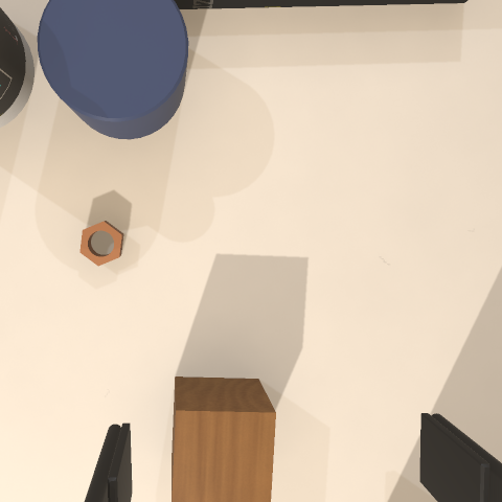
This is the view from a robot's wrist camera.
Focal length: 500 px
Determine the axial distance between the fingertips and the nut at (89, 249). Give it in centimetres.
The nut at (89, 249) is 13.4 cm ahead.
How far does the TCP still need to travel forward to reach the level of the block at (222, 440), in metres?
I'd say 0.100 m.
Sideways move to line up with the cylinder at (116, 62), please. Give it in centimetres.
It comes to 4.7 cm to the left.
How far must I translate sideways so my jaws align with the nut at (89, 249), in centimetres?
That's 6.7 cm to the left.
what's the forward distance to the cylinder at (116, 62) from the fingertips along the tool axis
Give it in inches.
The cylinder at (116, 62) is 3.5 in ahead.
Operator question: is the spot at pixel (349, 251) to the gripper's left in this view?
Nope.
